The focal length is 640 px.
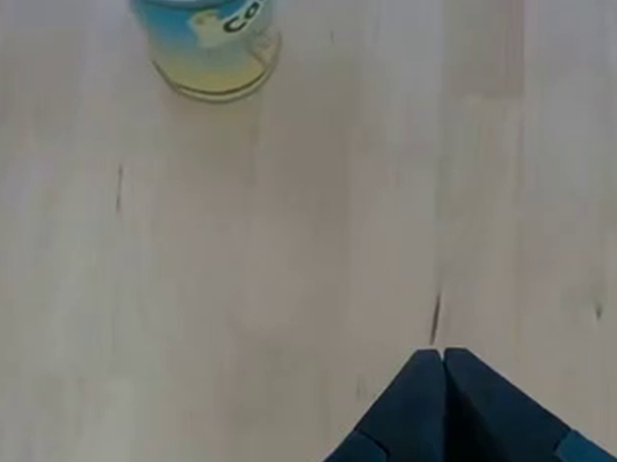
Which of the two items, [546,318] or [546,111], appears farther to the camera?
[546,111]

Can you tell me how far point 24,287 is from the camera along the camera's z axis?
325 millimetres

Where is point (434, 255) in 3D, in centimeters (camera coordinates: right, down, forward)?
(6.6, 1.3, 33.1)

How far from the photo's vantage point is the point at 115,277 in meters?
0.33

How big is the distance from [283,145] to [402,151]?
0.06 meters

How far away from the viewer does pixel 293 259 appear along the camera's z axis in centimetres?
32.9

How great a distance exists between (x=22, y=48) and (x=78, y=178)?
7.6 cm

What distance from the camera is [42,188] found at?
335 mm

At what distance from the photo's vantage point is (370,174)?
339 mm

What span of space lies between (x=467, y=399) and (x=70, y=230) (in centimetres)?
28.6

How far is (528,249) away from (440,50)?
12.1 cm

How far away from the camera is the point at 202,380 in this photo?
316mm

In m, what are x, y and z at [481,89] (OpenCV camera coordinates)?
(0.096, -0.078, 0.350)

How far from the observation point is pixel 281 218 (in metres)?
0.33

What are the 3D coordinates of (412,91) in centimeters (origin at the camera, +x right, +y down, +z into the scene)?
(5.7, -7.6, 34.9)

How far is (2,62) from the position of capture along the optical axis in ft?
1.14

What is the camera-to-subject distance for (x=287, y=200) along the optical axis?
13.21 inches

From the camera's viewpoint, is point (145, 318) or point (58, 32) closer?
point (145, 318)

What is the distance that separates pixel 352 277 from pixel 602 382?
0.467ft

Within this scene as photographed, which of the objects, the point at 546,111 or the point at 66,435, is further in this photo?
the point at 546,111
